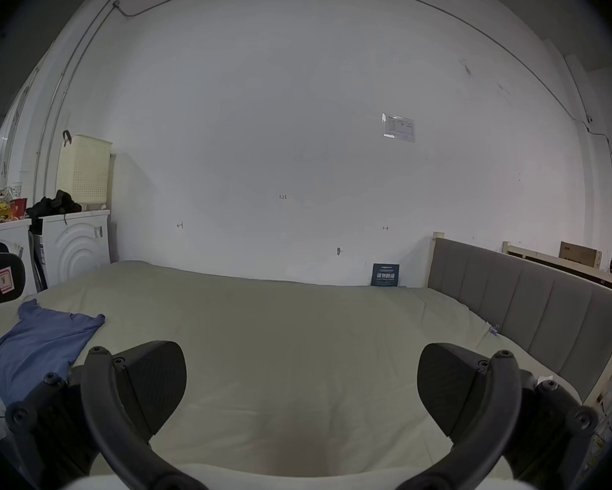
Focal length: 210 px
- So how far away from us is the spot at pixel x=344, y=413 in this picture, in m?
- 0.332 m
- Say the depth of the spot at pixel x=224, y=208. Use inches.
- 44.8 in
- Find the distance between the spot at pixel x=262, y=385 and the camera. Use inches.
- 15.7 in
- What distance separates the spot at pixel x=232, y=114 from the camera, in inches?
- 41.4 in
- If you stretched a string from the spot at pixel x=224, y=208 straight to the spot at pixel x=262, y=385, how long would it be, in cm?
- 98.4 cm
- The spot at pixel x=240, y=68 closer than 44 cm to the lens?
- no
